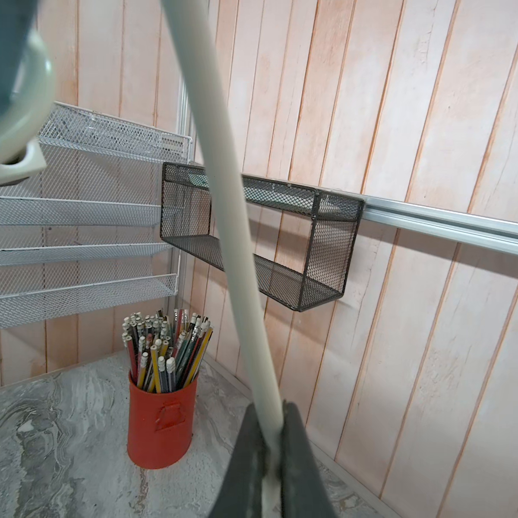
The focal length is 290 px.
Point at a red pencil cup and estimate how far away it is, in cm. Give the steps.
Position in the image: (160, 418)
Edge pixels: (128, 421), (192, 424)
Size in pixels = √((192 − 128)² + (424 − 421)²) = 64 px
Physical size ≈ 8.5 cm
Distance from the camera = focal length × physical size / size in pixels = 290 × 8.5 / 64 = 38.5 cm
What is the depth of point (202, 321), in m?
0.443
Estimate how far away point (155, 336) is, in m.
0.374
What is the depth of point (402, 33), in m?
0.397
